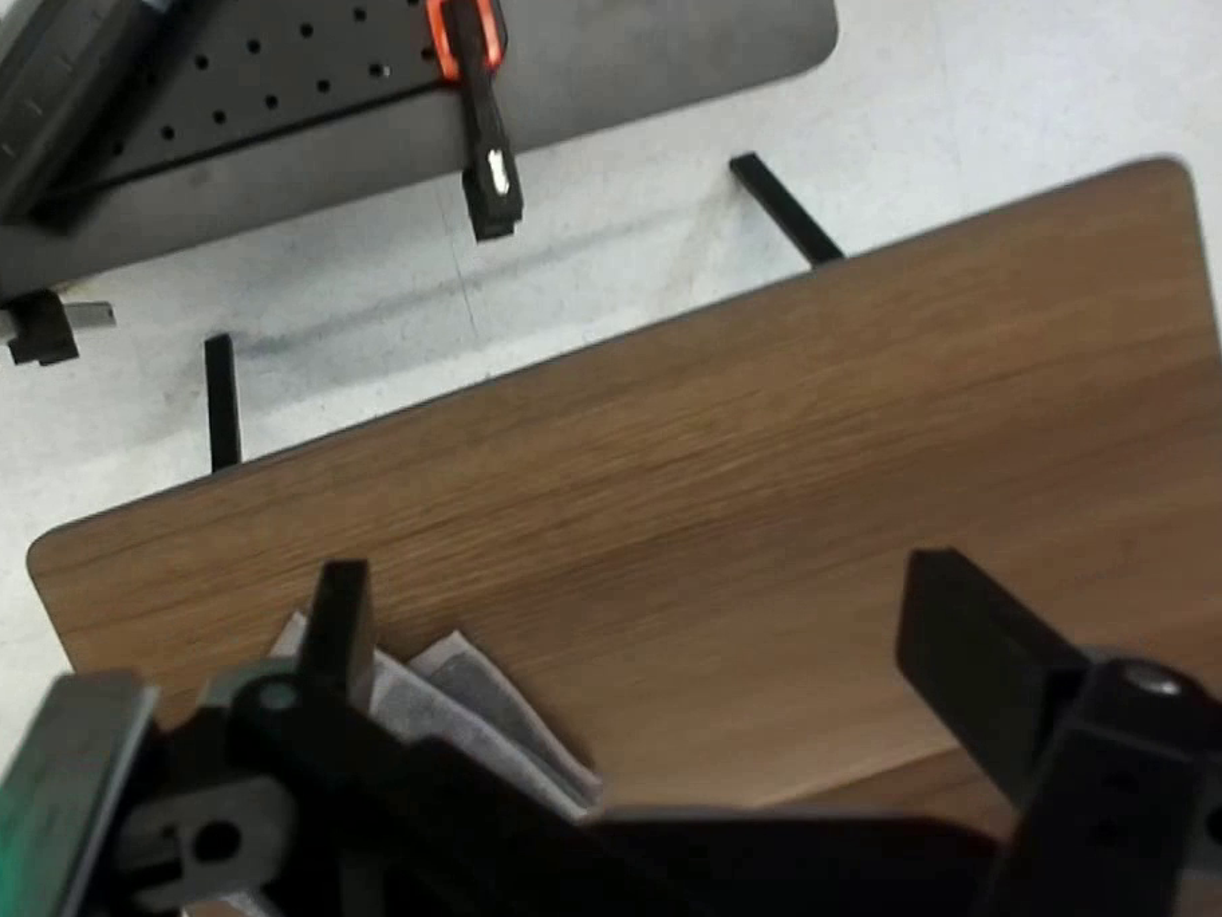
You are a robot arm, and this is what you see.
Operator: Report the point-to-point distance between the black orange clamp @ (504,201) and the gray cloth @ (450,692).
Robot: 10.2 in.
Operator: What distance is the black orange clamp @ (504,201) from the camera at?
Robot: 18.0 in.
